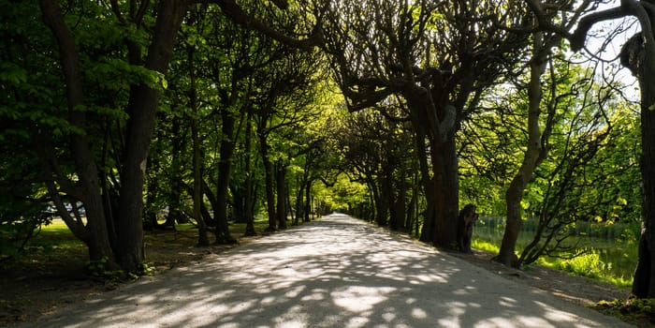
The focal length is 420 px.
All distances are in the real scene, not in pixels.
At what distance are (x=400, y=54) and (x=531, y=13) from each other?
3947 millimetres

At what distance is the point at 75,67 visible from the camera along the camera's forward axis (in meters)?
7.48

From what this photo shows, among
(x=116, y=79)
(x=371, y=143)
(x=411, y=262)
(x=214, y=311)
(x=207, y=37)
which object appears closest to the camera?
(x=214, y=311)

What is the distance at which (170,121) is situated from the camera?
55.5ft

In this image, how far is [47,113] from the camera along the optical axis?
7.17 m

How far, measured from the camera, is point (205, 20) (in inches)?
540

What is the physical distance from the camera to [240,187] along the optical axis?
36.0 metres

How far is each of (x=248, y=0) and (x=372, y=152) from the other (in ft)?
53.0

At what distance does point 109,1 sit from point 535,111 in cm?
1094

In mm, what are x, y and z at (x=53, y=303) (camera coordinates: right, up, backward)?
(-3822, -1940, -5883)

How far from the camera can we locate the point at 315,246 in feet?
48.1

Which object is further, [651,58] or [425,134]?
[425,134]

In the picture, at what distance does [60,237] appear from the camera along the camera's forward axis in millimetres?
17109

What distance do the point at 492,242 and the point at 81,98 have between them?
2864cm

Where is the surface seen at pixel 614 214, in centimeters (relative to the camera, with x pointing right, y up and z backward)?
(1465, -256, -2152)

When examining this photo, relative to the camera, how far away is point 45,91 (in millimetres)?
6777

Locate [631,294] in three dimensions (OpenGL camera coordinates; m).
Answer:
(4.21, -1.81, -5.84)

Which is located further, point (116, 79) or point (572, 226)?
point (572, 226)

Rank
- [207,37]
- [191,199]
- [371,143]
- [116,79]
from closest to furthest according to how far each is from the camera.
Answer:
[116,79], [207,37], [191,199], [371,143]

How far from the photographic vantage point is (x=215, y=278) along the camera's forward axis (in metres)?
7.84

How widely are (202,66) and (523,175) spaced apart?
11834 millimetres

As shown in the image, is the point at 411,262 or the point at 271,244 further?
the point at 271,244

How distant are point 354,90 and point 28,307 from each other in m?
12.5
